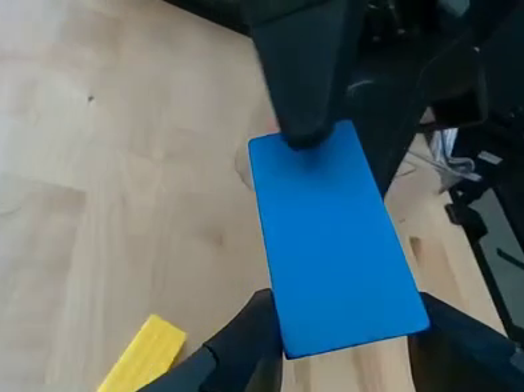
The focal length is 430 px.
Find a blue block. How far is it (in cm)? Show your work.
Location: (344, 288)
Endpoints: (267, 250), (391, 223)
Span in pixels = sqrt((391 - 267)**2 + (250 - 223)**2) = 127 px
True span ~ 2.8 cm
Depth = focal length * true span / span in pixels = 430 * 2.8 / 127 = 9.5 cm
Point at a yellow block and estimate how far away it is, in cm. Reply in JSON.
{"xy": [146, 360], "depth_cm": 22.4}
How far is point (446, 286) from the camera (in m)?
0.408
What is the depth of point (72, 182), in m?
0.278
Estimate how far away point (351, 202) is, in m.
0.100
